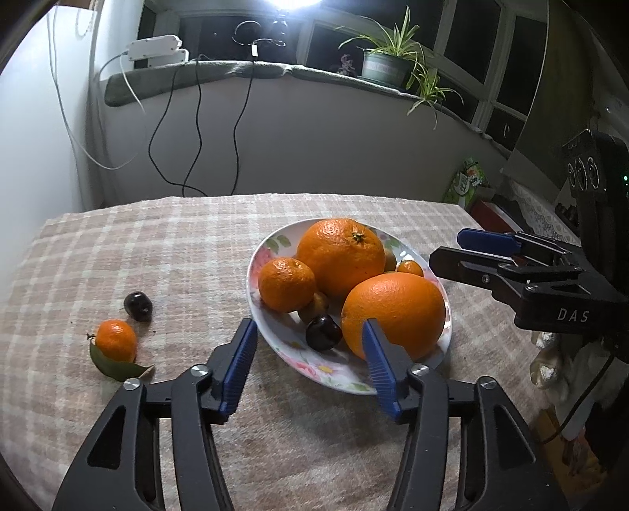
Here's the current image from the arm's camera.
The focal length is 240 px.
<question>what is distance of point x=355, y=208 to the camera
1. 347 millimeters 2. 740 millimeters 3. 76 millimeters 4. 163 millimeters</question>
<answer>1.</answer>
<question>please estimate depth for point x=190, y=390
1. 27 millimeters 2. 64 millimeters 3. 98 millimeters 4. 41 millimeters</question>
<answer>2.</answer>
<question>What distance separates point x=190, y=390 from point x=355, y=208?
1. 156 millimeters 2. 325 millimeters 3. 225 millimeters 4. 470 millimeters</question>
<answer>2.</answer>
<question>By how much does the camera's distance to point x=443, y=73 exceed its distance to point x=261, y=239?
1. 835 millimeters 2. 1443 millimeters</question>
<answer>1.</answer>
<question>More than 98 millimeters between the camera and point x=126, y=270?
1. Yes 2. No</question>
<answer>1.</answer>
